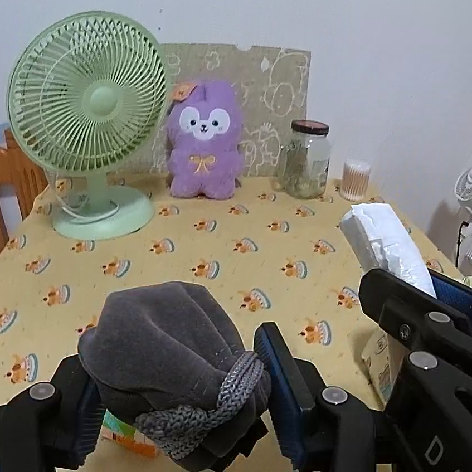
Estimate the purple plush bunny's real width, not how big it looks in the image. [inches]
5
Depth to the dark grey drawstring pouch, please. [inches]
3
Estimate how far from the lens the purple plush bunny is. [inches]
23
Looking at this photo, what's the depth of the green desk fan in inches?
14
Work out how far the purple plush bunny seen at <204, 126> is from the dark grey drawstring pouch seen at <164, 355>. [inches]
22
